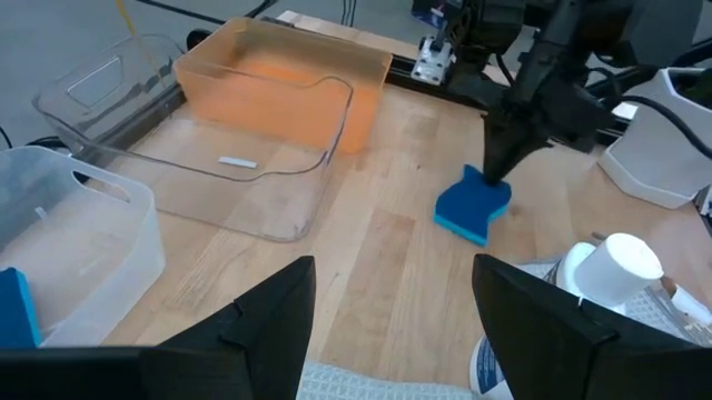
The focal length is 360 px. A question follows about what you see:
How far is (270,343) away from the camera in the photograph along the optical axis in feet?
0.224

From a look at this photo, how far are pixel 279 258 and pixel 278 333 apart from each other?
287mm

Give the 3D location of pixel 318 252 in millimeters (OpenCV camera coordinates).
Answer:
(-40, 49, 362)

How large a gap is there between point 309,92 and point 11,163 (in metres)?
0.278

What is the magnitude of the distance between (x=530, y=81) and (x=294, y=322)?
1.077 feet

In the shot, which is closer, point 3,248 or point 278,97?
point 3,248

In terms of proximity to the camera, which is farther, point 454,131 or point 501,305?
point 454,131

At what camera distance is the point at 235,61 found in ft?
1.818

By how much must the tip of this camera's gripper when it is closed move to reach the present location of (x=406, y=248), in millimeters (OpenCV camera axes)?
(40, 27, 271)

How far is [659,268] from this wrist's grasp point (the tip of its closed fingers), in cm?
14.2

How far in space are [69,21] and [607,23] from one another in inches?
118.27

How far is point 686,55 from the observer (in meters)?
0.472

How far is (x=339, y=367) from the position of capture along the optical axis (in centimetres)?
29.0

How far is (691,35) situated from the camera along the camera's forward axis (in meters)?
0.275

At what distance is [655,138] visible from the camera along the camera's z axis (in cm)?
44.7

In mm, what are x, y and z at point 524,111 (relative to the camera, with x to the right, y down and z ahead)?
(158, -89, 343)

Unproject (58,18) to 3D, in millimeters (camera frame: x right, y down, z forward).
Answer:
(-1912, -1184, 2269)

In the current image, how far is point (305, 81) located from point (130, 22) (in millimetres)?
2381

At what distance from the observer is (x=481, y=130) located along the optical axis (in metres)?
0.551

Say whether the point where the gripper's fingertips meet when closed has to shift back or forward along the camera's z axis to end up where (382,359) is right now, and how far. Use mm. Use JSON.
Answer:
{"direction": "forward", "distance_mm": 190}

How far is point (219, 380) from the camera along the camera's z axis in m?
0.050

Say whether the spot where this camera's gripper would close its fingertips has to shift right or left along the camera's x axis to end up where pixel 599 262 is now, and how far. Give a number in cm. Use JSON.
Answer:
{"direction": "right", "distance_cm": 10.9}

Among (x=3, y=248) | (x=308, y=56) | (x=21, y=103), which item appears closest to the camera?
(x=3, y=248)

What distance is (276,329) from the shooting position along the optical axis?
7.1 cm

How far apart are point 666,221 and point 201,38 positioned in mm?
701

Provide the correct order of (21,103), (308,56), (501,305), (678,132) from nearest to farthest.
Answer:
(501,305)
(678,132)
(308,56)
(21,103)

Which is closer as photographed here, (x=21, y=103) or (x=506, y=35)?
(x=506, y=35)
